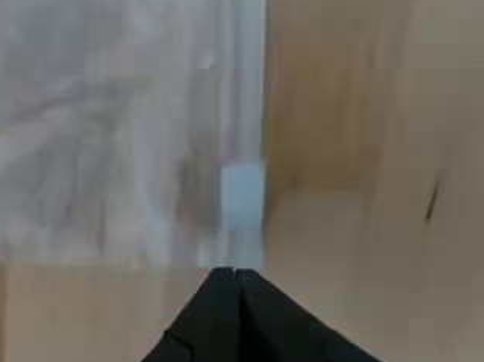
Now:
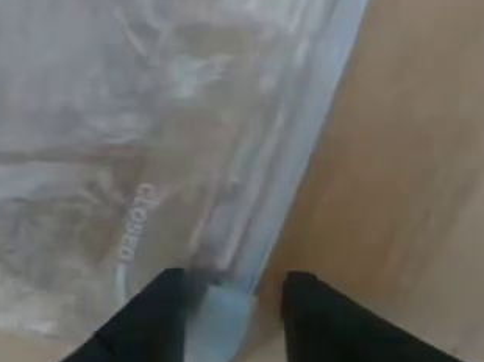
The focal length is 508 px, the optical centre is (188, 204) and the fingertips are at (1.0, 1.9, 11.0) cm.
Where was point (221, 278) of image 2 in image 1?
[227, 160]
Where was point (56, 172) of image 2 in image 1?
[60, 116]
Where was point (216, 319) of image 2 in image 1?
[236, 192]
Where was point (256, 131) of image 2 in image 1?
[212, 9]
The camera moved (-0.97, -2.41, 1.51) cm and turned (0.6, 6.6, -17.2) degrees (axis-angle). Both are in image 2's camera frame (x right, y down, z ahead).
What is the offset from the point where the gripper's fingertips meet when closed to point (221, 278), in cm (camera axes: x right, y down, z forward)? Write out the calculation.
Match in image 1: (227, 160)
Lens distortion: small
Without the rotation = (227, 160) rotated by (-0.6, -6.6, 17.2) degrees = (180, 170)
Disparity in y = 170 - 278 = -108 px
Pixels from centre = 170 - 204 = -34 px
Depth = (focal length · move down - pixels from centre · move ahead) / disparity = (508 · (-2.41) - (-34) · 1.51) / (-108) = (-1224.28 - (-51.34)) / (-108) = -1172.94 / (-108) = 10.9 cm
Right of the camera = (x - centre x) · depth / focal length = (221 - 188) · 10.9 / 508 = 0.7 cm
Down from the camera = (y - centre y) · depth / focal length = (278 - 204) · 10.9 / 508 = 1.6 cm
From the fingertips = (right, down, depth) - fingertips = (0.7, 1.6, 10.9) - (1.0, 1.9, 11.0) = (-0.3, -0.3, -0.1) cm
Is that point where the fingertips would close? yes
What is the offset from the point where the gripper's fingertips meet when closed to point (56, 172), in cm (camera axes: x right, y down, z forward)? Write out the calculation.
Match in image 1: (60, 116)
Lens distortion: small
Without the rotation = (60, 116) rotated by (-0.6, -6.6, 17.2) degrees = (29, 75)
Disparity in y = 75 - 172 = -97 px
Pixels from centre = 75 - 204 = -129 px
Depth = (focal length · move down - pixels from centre · move ahead) / disparity = (508 · (-2.41) - (-129) · 1.51) / (-97) = (-1224.28 - (-194.79)) / (-97) = -1029.49 / (-97) = 10.6 cm
Right of the camera = (x - centre x) · depth / focal length = (56 - 188) · 10.6 / 508 = -2.8 cm
Down from the camera = (y - centre y) · depth / focal length = (172 - 204) · 10.6 / 508 = -0.7 cm
From the fingertips = (right, down, depth) - fingertips = (-2.8, -0.7, 10.6) - (1.0, 1.9, 11.0) = (-3.8, -2.6, -0.4) cm
Is that point where the fingertips would close? no
